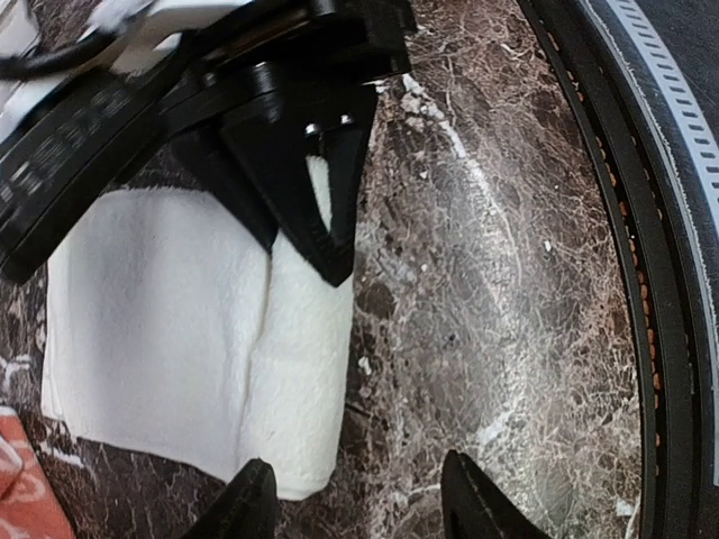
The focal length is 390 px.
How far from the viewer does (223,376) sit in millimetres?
159

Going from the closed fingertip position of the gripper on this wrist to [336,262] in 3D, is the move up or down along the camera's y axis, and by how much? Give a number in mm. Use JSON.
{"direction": "up", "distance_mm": 57}

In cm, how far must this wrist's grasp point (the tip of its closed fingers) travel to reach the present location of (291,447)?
3.9

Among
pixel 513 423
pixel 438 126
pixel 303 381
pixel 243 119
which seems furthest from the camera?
pixel 438 126

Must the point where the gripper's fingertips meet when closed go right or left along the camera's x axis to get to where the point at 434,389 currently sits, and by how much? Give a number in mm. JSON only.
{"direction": "right", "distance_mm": 34}

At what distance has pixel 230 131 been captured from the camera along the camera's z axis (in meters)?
0.10

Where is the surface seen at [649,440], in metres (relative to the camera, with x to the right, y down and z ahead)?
(0.155, 0.088, 0.143)

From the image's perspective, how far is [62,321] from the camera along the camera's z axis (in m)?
0.17

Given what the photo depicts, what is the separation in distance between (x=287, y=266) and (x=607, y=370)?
157 millimetres

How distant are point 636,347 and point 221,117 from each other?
0.686ft

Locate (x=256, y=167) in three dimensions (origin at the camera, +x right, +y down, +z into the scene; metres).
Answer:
(-0.028, -0.031, 0.110)

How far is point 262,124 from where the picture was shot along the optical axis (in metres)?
0.10

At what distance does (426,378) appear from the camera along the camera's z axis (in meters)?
0.16

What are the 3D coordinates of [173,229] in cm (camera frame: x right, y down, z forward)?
(-8.6, -2.0, 17.4)

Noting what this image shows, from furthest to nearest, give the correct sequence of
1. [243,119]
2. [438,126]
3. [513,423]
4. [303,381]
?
[438,126] → [513,423] → [303,381] → [243,119]

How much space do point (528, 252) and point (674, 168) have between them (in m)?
0.12

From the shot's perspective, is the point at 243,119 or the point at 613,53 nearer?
the point at 243,119

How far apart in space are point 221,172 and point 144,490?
0.16 metres

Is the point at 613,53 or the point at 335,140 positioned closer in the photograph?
the point at 335,140

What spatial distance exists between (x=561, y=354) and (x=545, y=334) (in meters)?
0.01

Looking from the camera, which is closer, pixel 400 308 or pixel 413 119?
pixel 400 308

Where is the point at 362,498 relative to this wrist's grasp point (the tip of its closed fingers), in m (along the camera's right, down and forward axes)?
(0.003, 0.047, 0.059)

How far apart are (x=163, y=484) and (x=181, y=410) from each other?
0.04 metres

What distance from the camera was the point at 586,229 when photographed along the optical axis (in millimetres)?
172

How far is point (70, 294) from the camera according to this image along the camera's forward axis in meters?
0.17

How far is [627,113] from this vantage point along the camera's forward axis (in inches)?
7.38

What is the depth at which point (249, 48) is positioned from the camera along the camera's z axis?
93 millimetres
